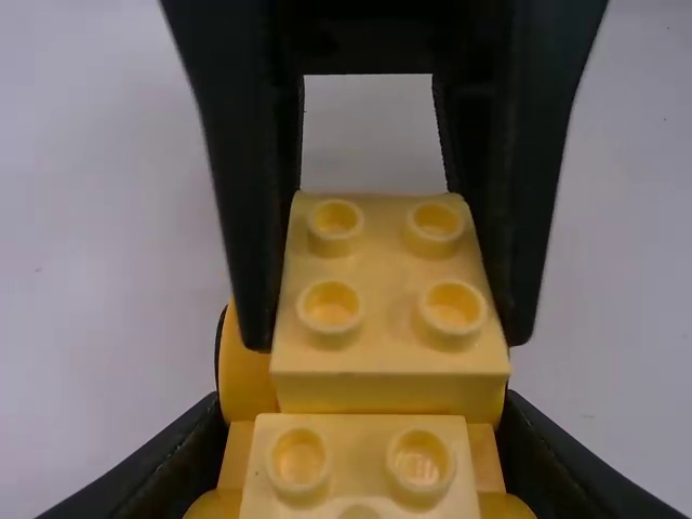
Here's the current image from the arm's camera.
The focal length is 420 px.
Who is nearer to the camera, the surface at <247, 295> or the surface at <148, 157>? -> the surface at <247, 295>
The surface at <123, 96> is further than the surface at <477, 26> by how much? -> approx. 12.1 cm
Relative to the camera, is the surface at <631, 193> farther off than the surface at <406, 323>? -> yes
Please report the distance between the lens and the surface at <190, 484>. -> approx. 6.6 cm
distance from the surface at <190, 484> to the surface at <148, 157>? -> approx. 14.7 cm
